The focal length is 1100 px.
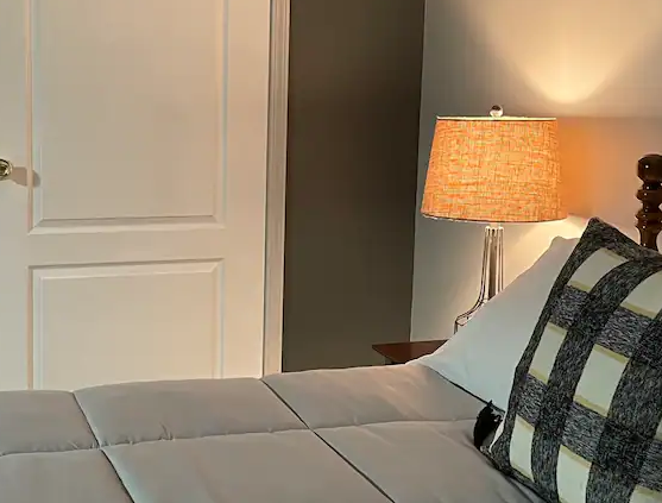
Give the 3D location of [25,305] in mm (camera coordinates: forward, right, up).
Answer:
(3393, -946, -165)

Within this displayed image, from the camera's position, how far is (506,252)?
3271 mm

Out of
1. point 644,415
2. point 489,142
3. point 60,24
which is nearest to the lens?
point 644,415

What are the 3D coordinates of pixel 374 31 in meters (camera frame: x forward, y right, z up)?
(3.68, 0.15, 0.74)

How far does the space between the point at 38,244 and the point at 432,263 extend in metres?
1.30

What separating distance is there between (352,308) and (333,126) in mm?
632

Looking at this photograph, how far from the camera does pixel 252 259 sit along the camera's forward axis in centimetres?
365

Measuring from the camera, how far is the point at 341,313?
3.80 metres

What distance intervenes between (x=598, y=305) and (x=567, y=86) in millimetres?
1417

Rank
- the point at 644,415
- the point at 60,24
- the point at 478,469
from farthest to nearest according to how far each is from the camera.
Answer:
the point at 60,24
the point at 478,469
the point at 644,415

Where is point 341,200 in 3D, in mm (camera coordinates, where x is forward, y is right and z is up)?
(3730, 35, 174)

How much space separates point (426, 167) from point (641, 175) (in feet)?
4.31

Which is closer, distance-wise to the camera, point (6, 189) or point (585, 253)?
point (585, 253)

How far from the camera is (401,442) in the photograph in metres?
1.90

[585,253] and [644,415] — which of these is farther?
[585,253]

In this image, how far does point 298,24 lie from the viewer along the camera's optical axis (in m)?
3.58

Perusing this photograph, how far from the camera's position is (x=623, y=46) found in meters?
2.74

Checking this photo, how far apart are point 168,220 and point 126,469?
6.12 ft

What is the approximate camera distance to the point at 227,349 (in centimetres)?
367

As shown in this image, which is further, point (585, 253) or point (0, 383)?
point (0, 383)

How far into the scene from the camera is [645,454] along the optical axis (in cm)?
148

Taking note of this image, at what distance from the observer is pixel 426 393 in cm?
218

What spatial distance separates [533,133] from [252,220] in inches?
45.5
